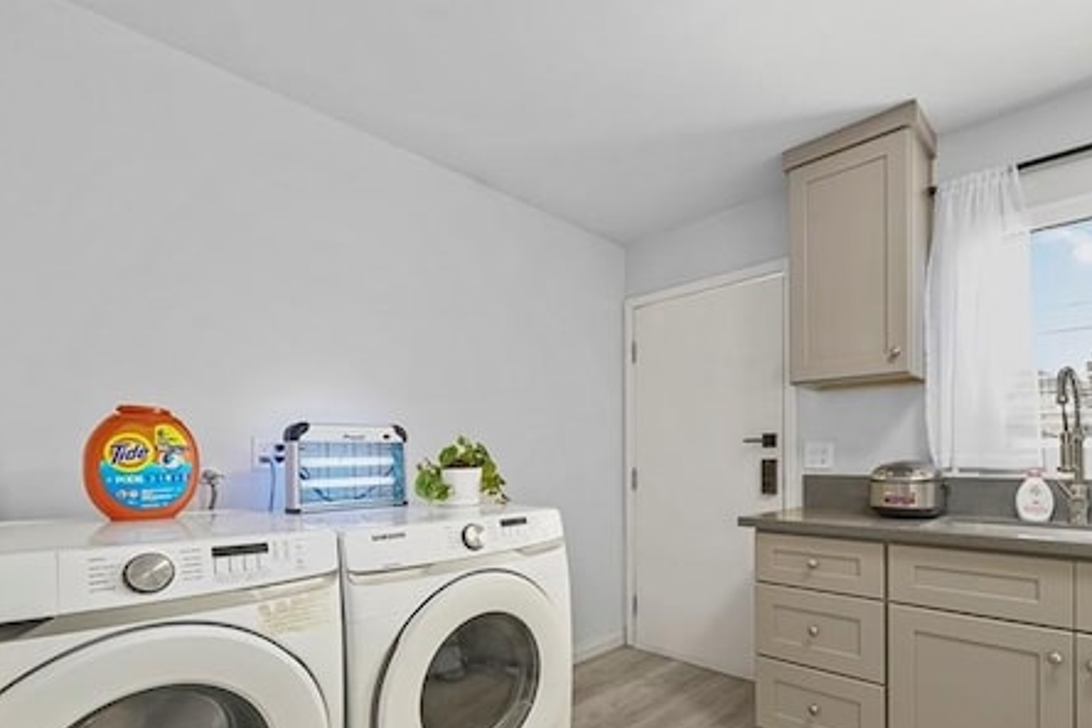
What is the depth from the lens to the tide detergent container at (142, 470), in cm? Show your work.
Opposite edges: (82, 462), (201, 462)
Real span across the view ~ 28.4 cm
Span in pixels = 201 - 82 = 119 px
Focal length ~ 560 px
Distance from the camera = focal length * real span / span in pixels = 560 * 28.4 / 119 = 133.6 cm
